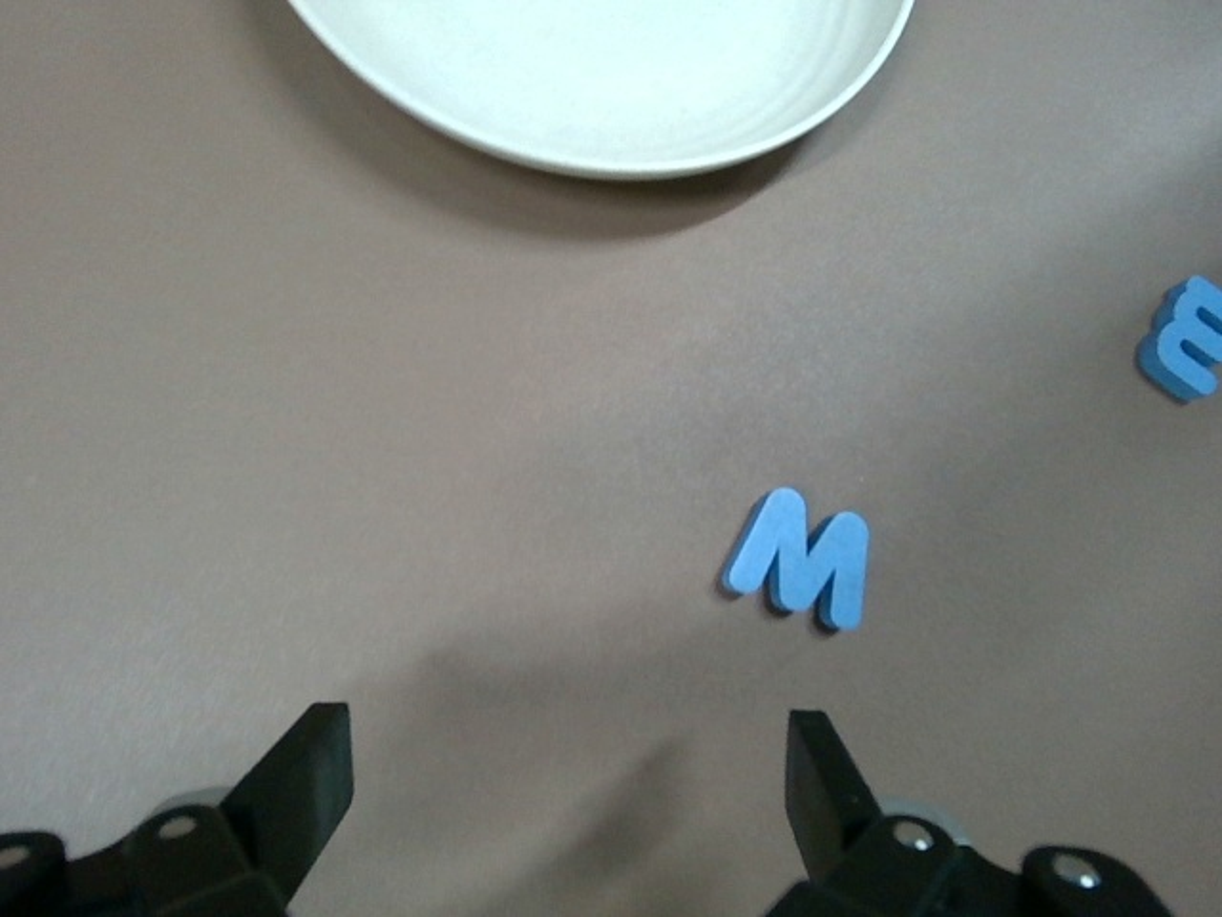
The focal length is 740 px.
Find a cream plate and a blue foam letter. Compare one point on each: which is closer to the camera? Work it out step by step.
Cream plate: at (579, 86), depth: about 22.1 cm
Blue foam letter: at (816, 572), depth: about 20.1 cm
Compare the depths: 20.1 < 22.1
Answer: blue foam letter
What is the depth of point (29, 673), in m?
0.173
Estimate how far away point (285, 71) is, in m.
0.211
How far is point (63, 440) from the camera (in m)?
0.184
